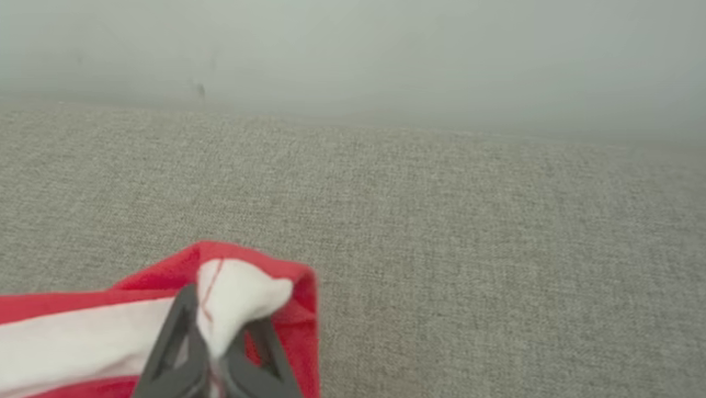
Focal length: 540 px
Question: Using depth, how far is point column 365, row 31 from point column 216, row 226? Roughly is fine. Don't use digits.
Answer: twenty centimetres

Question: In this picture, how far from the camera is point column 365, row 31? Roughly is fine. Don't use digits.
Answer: thirty-four centimetres

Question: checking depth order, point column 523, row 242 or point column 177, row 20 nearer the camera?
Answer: point column 523, row 242

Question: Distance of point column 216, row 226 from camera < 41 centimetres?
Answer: yes

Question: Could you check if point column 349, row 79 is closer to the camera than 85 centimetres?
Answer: yes

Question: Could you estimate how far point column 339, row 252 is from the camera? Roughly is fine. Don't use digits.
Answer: seventeen centimetres

